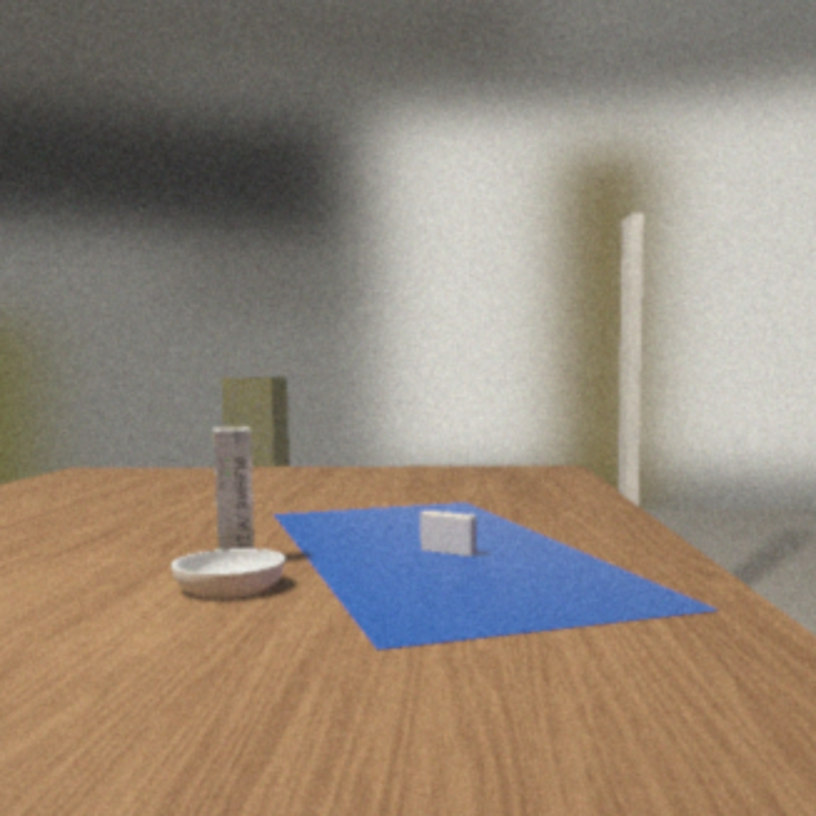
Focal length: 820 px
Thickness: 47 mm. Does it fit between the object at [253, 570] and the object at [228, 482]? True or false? false
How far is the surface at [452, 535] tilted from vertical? 0°
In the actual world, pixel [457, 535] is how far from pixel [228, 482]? 198 mm
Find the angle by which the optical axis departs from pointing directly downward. 88°
